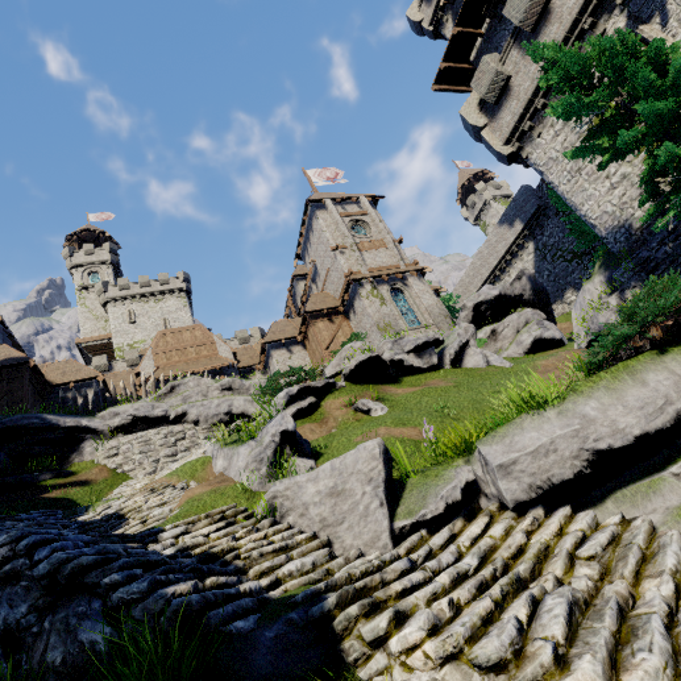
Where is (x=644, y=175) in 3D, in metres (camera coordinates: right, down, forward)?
(8.97, -4.84, 12.30)

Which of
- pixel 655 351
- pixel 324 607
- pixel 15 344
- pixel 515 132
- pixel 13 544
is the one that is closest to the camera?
pixel 324 607

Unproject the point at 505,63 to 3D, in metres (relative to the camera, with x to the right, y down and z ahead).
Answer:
(7.58, -12.69, 19.30)

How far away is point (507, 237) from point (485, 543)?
119 ft

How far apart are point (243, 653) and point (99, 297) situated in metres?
61.2

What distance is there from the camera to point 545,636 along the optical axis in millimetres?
3383

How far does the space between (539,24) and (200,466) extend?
21390mm

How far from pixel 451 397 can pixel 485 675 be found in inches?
448

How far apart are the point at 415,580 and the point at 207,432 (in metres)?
16.6

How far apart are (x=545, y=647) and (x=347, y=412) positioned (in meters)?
11.2

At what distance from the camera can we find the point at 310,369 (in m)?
15.6

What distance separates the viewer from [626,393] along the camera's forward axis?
615cm

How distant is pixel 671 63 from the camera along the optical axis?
1045cm

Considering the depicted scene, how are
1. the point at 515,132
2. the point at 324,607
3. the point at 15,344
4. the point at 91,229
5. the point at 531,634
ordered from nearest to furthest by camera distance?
the point at 531,634, the point at 324,607, the point at 515,132, the point at 15,344, the point at 91,229

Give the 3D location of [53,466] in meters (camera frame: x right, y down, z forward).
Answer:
(-11.33, 5.00, 16.80)

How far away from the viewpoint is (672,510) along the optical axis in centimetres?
566

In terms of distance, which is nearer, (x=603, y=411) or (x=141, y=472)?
(x=603, y=411)

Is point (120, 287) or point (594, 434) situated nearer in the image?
point (594, 434)

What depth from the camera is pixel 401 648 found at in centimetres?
368

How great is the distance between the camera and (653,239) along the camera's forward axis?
1511cm

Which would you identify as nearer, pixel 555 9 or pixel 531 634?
pixel 531 634

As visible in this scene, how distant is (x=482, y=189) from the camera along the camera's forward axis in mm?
68655

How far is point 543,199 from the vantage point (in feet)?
112
